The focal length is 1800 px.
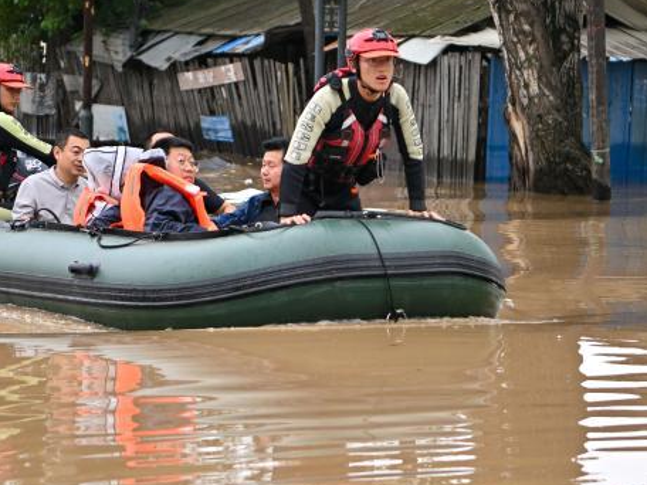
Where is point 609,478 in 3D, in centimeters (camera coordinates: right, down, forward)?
(102, 84, 646)

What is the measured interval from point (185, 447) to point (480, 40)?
17.3 meters

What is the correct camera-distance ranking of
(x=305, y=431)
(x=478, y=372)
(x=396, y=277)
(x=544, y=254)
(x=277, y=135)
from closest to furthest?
(x=305, y=431)
(x=478, y=372)
(x=396, y=277)
(x=544, y=254)
(x=277, y=135)

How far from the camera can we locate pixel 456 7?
25.3 meters

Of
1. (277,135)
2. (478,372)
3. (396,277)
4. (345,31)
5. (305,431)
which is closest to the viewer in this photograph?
(305,431)

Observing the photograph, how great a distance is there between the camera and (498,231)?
17.4m

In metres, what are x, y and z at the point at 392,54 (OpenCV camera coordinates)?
(0.40, -1.09, 10.44)

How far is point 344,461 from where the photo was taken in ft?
21.9

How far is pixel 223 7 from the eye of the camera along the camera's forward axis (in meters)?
31.4

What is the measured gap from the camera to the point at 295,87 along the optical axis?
27.2 meters

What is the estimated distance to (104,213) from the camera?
37.8 feet

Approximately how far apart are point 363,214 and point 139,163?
1.55 m

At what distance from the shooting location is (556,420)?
757 cm

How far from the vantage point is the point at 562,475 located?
6.52m

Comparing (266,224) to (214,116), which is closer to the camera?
(266,224)

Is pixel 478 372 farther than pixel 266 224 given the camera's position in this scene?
No

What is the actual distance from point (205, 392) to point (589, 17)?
13.9 metres

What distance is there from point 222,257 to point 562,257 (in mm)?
5550

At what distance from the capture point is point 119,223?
11.5 m

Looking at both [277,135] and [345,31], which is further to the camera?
[277,135]

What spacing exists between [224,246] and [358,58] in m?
1.34

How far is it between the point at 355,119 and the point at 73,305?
6.98 ft

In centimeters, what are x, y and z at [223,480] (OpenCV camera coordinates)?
(-35, 84, 639)
